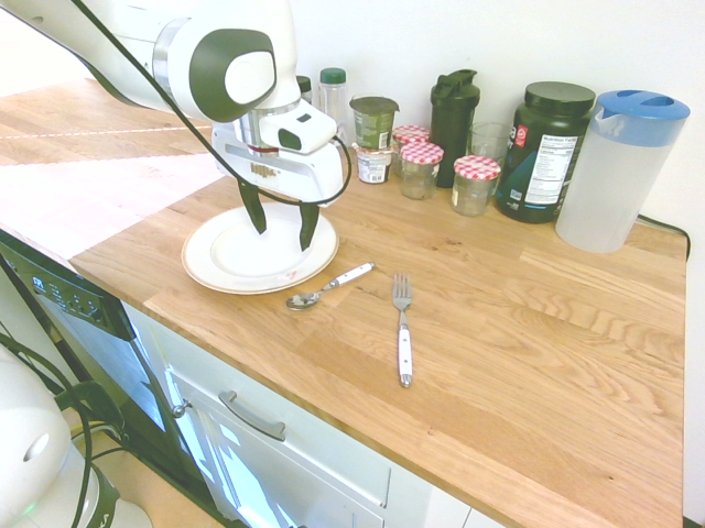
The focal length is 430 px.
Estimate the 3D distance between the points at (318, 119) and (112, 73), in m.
0.219
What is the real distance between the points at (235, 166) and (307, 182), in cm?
12.6
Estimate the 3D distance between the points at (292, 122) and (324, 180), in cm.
7.7
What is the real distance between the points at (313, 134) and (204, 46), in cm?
15.3
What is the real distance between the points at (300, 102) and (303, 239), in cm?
19.1
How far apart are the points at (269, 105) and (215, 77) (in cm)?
10.8
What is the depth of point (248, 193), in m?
0.636
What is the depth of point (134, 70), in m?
0.417
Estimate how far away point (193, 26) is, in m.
0.390
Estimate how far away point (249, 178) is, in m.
0.606
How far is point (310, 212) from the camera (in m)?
0.596
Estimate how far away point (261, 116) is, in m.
0.501
